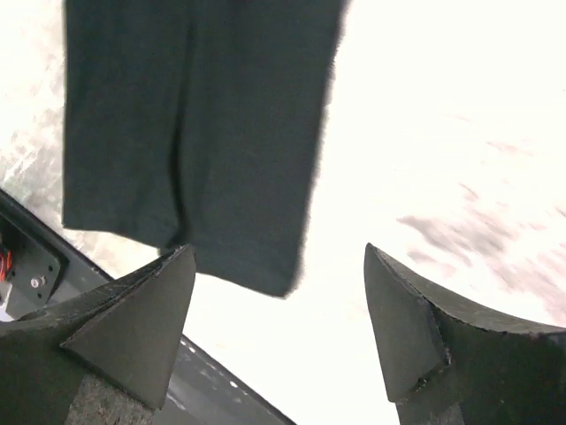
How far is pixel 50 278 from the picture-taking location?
36.0 centimetres

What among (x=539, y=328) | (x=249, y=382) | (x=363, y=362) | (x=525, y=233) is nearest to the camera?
(x=539, y=328)

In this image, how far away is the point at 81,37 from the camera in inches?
11.93

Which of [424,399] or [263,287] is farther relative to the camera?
[263,287]

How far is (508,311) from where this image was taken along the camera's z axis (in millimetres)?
248

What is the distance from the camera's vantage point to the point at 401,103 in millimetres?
241

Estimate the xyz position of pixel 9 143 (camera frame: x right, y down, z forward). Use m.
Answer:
(-0.289, -0.069, 0.353)

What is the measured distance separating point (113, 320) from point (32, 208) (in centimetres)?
36.3

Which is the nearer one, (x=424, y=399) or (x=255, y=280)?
(x=424, y=399)

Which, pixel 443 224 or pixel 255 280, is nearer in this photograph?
pixel 443 224

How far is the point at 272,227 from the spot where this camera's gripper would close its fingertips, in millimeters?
137

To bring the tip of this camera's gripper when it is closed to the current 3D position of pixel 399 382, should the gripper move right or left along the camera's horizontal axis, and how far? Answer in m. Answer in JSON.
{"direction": "right", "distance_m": 0.037}

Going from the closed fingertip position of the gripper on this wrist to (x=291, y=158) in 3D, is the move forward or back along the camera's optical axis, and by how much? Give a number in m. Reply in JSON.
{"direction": "forward", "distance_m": 0.121}

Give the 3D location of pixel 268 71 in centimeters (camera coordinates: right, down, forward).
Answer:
(-1.6, -10.5, 26.1)

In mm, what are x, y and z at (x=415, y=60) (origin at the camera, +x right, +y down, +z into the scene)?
(85, -102, 234)

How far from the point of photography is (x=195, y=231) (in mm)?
306

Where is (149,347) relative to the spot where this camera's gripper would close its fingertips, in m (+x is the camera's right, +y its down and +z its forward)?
(-0.036, 0.022, -0.047)

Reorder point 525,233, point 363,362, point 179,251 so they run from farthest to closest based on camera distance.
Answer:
point 363,362 → point 525,233 → point 179,251

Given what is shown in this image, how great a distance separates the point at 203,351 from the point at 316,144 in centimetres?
22.5

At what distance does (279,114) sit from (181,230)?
0.441 feet

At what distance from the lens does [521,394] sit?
5.2cm

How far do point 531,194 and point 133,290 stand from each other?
0.247m

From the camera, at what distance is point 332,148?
0.261 m

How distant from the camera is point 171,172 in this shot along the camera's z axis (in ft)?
0.994

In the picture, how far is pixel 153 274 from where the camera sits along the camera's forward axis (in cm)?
10.8

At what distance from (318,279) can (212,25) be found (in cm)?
21.7

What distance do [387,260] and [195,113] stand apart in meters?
0.222
